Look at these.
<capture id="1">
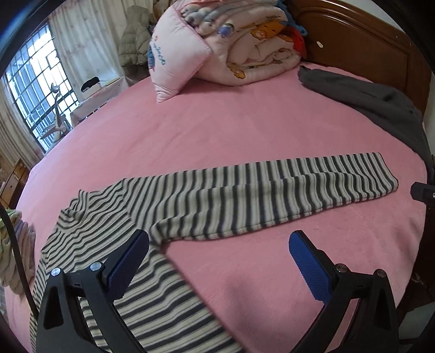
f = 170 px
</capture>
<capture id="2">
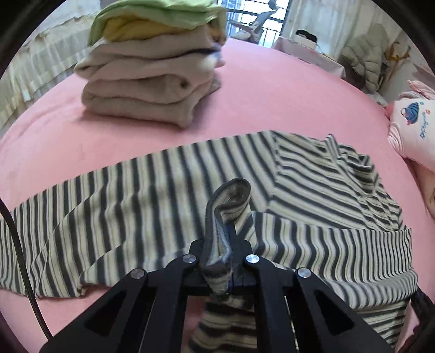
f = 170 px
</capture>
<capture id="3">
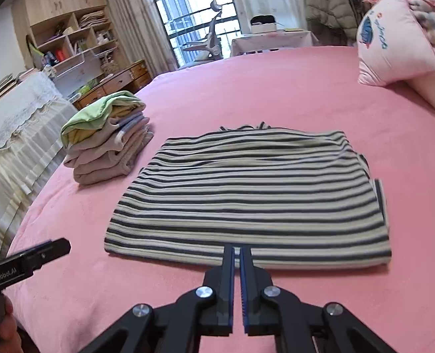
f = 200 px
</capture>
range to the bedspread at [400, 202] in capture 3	219 millimetres
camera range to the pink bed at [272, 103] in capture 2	300 millimetres
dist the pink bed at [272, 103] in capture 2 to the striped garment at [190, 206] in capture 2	271 millimetres
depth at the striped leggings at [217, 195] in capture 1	253 millimetres
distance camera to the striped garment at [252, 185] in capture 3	332 millimetres
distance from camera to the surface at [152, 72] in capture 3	2254 millimetres
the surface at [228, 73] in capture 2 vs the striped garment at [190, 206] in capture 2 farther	the surface at [228, 73] in capture 2
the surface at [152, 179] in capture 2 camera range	166 millimetres
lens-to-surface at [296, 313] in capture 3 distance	54 millimetres
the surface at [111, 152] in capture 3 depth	476 millimetres
